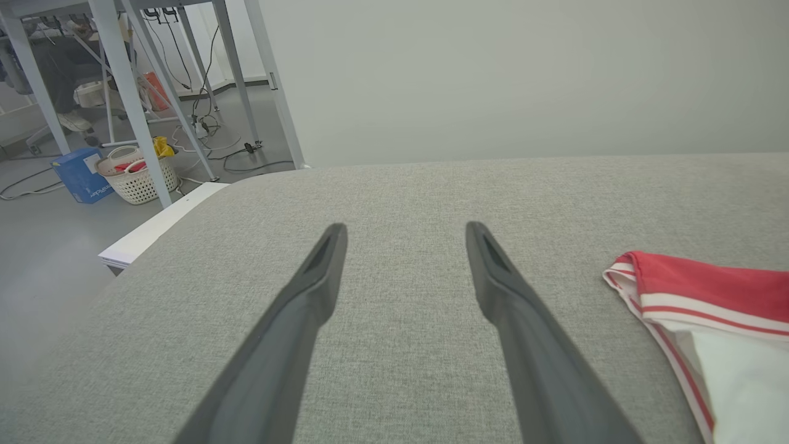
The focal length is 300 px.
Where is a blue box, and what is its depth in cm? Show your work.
Pixel: (80, 179)
Opposite edges: (73, 151), (94, 202)
Span in pixels = √((94 − 73)² + (202 − 151)²) = 55 px
Real span ≈ 23.4 cm
Depth = focal length × real span ÷ span in pixels = 300 × 23.4 ÷ 55 = 127.6 cm
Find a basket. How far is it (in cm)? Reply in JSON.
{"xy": [133, 182], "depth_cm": 117.5}
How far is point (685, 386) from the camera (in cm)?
15.8
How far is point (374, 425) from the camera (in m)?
0.167
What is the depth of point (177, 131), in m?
1.985
